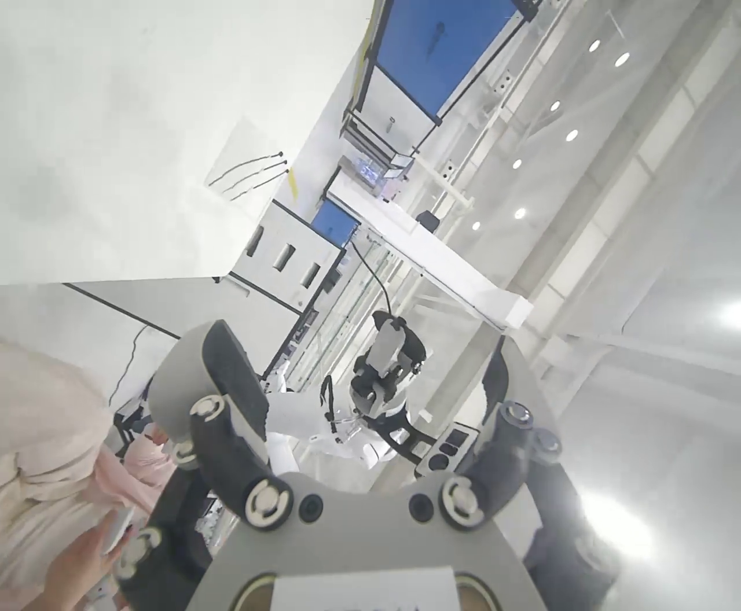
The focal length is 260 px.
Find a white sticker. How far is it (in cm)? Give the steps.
Location: (418, 588)
Endpoints: (274, 588), (455, 588)
Size in the image = 455 - 274 = 181 px
True size ~ 3.4 cm
Distance = focal length * true size / size in the image = 260 * 3.4 / 181 = 4.9 cm
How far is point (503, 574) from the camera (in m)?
0.05
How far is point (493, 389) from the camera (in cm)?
9.9
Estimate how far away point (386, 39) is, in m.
2.40
